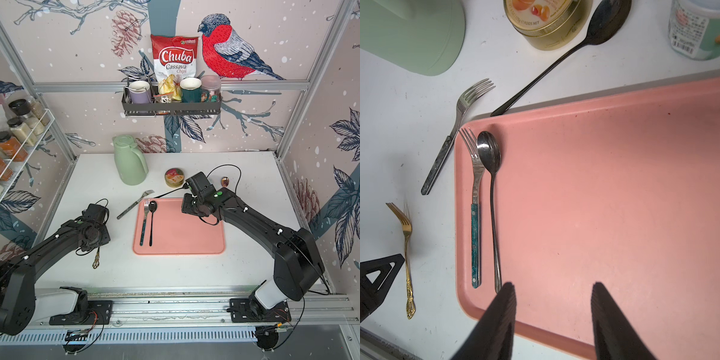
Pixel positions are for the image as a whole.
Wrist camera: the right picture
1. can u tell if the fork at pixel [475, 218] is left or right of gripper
left
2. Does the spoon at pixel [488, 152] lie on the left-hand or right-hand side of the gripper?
left
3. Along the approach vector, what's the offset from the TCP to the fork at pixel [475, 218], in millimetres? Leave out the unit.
176
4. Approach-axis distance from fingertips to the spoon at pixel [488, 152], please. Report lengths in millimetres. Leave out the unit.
200
